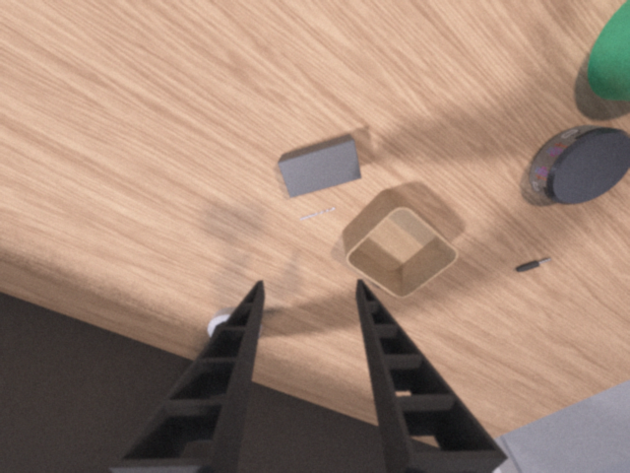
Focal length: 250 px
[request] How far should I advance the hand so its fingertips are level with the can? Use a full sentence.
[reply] The gripper's remaining advance to be level with the can is 14.7 cm.
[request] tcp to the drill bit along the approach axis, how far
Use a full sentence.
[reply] In the gripper's forward direction, the gap from the tips to the drill bit measures 18.4 cm.
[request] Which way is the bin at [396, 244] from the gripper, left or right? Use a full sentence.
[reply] With respect to the fingers, the bin is located on the right.
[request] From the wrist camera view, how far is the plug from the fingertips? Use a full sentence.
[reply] The plug lies roughly 38.7 cm from the fingertips.
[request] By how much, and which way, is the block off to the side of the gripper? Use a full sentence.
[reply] Measured sideways from the fingers, the position of the block is 1.2 cm to the right.
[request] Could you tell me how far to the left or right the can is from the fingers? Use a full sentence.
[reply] With respect to the gripper tips, the lateral displacement of the can is 29.2 cm to the right.
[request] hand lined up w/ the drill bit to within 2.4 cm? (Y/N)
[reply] N
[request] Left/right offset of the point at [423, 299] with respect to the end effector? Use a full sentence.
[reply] The side-to-side move that centers the gripper on the point at [423, 299] is 18.8 cm to the right.
